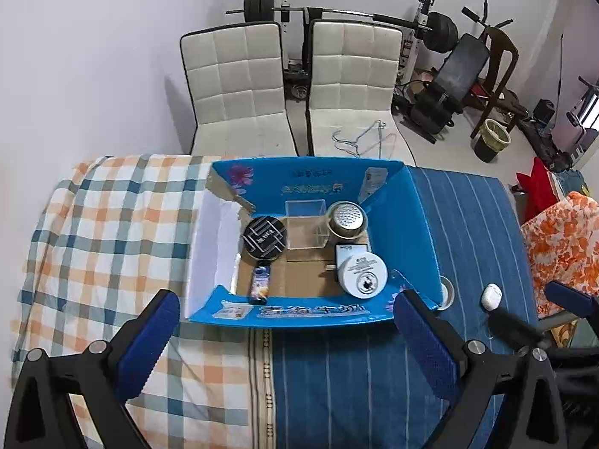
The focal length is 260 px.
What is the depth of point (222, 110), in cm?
112.2
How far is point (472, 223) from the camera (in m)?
0.51
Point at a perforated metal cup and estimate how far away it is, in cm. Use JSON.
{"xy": [346, 218], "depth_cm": 43.3}
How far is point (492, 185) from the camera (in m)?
0.56
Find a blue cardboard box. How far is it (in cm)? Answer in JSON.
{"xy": [241, 191], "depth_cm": 48.5}
